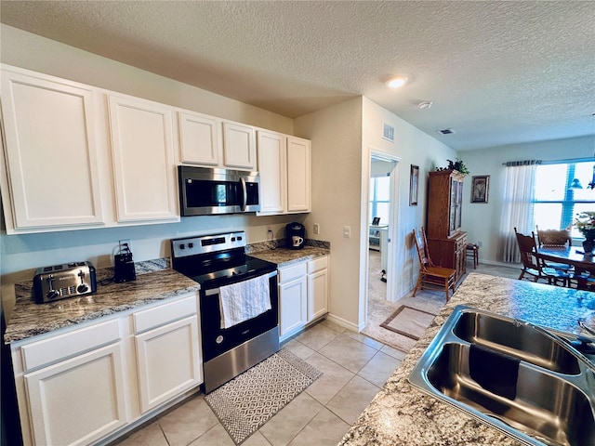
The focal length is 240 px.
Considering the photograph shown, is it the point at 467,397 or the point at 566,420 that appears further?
the point at 467,397

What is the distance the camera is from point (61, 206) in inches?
60.0

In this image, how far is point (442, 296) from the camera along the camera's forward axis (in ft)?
12.3

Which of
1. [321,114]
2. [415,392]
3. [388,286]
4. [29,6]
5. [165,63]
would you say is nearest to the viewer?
[415,392]

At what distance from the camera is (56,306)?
1468mm

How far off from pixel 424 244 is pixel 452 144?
8.29 feet

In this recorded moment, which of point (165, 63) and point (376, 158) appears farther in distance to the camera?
point (376, 158)

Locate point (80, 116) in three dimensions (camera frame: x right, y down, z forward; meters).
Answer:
(-1.40, -0.69, 1.55)

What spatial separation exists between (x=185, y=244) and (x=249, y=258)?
656 millimetres

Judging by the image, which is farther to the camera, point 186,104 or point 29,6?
point 186,104

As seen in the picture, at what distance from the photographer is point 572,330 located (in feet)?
3.83

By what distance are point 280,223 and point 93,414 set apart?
2312 mm

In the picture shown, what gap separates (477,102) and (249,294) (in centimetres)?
325

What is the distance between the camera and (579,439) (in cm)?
81

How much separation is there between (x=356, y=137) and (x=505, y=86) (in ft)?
4.86

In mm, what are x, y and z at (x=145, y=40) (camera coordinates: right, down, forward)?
(-1050, -1262, 1662)

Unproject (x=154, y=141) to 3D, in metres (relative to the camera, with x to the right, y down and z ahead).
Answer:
(-1.11, -0.63, 1.87)

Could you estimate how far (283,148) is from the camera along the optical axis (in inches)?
109

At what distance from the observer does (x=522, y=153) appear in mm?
5035

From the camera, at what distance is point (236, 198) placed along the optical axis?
2.36 m

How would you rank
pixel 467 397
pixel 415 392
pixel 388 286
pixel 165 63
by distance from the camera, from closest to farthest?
pixel 415 392 < pixel 467 397 < pixel 165 63 < pixel 388 286

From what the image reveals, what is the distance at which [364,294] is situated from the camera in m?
2.84

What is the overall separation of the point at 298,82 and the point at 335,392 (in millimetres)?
2740
